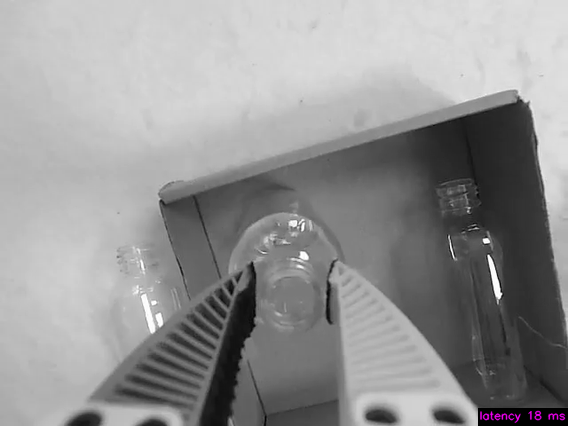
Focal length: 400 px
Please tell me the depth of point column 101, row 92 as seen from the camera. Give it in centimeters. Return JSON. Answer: {"answer_cm": 20}
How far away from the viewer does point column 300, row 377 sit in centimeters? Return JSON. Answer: {"answer_cm": 23}
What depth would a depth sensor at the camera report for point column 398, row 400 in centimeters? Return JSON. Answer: {"answer_cm": 8}
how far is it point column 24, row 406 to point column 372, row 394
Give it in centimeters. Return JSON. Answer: {"answer_cm": 23}
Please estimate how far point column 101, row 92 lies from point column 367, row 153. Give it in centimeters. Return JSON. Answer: {"answer_cm": 14}
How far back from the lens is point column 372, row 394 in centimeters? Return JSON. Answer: {"answer_cm": 8}
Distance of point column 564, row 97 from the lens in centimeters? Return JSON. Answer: {"answer_cm": 21}
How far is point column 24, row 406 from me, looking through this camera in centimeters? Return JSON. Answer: {"answer_cm": 23}
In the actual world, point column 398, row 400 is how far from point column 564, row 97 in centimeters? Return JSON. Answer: {"answer_cm": 21}
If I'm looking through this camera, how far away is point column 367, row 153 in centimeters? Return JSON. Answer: {"answer_cm": 21}
